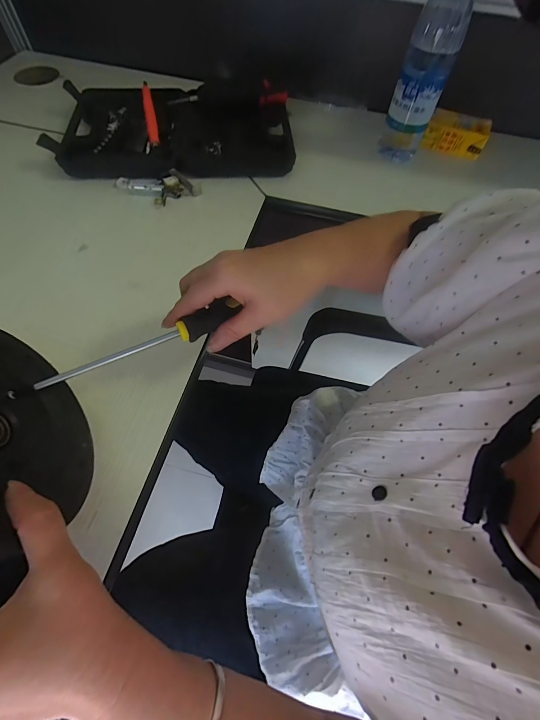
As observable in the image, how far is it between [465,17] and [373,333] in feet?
1.347

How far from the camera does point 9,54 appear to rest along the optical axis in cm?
64.8

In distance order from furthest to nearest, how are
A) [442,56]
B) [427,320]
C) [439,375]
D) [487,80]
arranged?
[487,80], [442,56], [427,320], [439,375]

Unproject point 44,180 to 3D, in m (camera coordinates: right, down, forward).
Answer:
(-0.324, -0.259, 0.456)

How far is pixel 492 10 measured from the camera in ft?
1.427

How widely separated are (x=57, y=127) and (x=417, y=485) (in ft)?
2.330

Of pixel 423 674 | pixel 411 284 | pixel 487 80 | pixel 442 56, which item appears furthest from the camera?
pixel 487 80

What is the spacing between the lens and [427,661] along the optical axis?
0.590 ft

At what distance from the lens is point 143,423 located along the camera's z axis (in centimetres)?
31.0

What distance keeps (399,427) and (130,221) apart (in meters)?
0.414

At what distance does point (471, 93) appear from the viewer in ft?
1.628

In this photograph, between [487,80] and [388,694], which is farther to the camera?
[487,80]

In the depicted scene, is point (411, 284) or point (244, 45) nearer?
point (411, 284)

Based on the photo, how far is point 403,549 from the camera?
21.5 centimetres

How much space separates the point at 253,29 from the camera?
513mm

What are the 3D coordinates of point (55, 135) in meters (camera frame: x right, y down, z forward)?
(-0.347, -0.363, 0.510)

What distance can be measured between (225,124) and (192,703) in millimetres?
665

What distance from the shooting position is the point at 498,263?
0.221 metres

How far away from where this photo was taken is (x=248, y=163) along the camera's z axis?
48.4 cm

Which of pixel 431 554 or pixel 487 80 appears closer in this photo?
pixel 431 554

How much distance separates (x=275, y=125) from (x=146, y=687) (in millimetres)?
681

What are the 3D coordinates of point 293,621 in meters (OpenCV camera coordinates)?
(0.027, 0.303, 0.401)

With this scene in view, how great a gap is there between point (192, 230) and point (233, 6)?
1.341 ft
